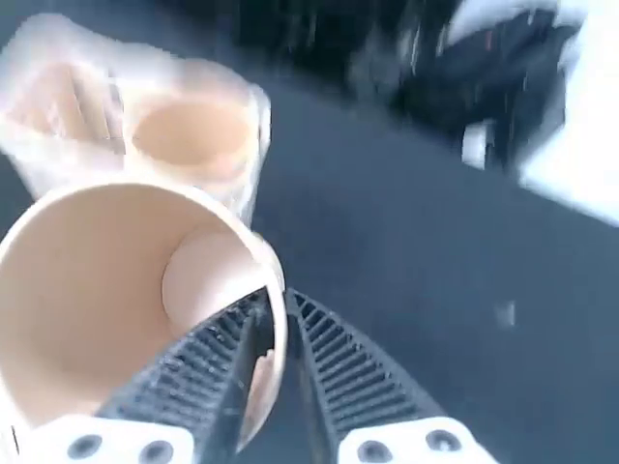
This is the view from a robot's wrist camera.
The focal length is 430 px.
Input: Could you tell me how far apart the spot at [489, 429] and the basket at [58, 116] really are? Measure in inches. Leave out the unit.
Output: 15.7
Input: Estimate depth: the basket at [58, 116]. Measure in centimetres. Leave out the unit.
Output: 29.2
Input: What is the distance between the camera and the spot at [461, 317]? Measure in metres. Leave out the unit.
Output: 0.397
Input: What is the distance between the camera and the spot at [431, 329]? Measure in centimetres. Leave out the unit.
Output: 38.7
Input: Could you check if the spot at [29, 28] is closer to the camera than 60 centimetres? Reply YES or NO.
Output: YES
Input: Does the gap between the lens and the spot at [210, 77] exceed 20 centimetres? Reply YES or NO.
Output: YES
